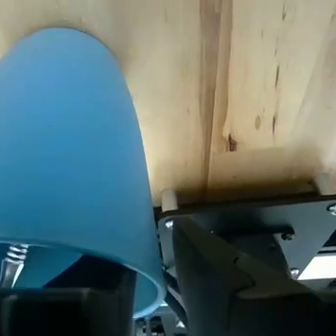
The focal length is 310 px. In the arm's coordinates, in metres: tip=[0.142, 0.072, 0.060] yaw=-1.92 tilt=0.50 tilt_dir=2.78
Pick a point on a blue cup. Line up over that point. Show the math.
Blue cup: pixel (27, 162)
Going straight down, the gripper lands at: (158, 223)
Gap right in the image: about -0.036 m
Gap up in the image: about 0.039 m
Image right, in the arm's axes = (cos(yaw), sin(yaw)) = (cos(-1.92), sin(-1.92)) = (-0.342, -0.940)
Image up, in the arm's axes = (-sin(yaw), cos(yaw)) = (0.940, -0.342)
Move = gap right * image right + gap up * image up = -0.036 * (-0.342, -0.940) + 0.039 * (0.940, -0.342) = (0.049, 0.021) m
New position = tip + move = (0.142, 0.072) + (0.049, 0.021) = (0.191, 0.093) m
Length of the move = sqrt(0.049^2 + 0.021^2) = 0.053 m
Lined up to begin with (within 0.02 m)? 0.053 >= 0.02, so no
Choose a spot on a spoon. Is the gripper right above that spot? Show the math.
Spoon: pixel (10, 265)
Going straight down, the gripper lands at: (158, 223)
Gap right in the image: about -0.056 m
Gap up in the image: about -0.017 m
Image right, in the arm's axes = (cos(yaw), sin(yaw)) = (cos(-1.92), sin(-1.92)) = (-0.342, -0.940)
Image up, in the arm's axes = (-sin(yaw), cos(yaw)) = (0.940, -0.342)
Move = gap right * image right + gap up * image up = -0.056 * (-0.342, -0.940) + (-0.017) * (0.940, -0.342) = (0.003, 0.058) m
New position = tip + move = (0.142, 0.072) + (0.003, 0.058) = (0.145, 0.130) m
Length of the move = sqrt(0.003^2 + 0.058^2) = 0.058 m
Lined up (within 0.02 m)? 0.058 >= 0.02, so no
